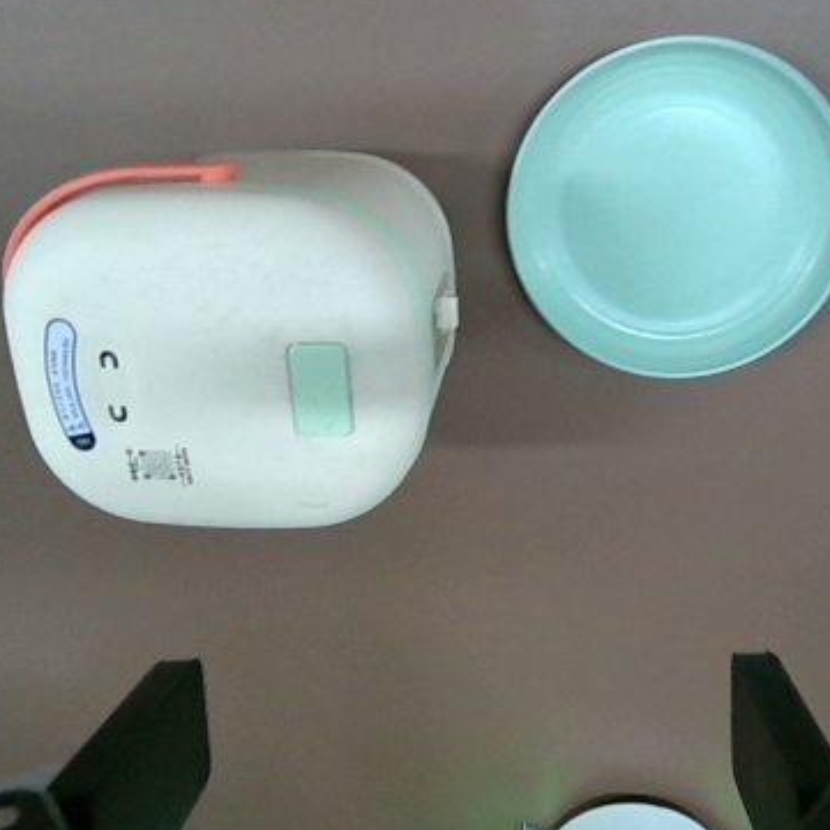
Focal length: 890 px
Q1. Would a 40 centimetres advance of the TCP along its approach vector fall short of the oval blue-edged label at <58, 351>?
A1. nope

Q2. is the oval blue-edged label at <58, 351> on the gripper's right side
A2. nope

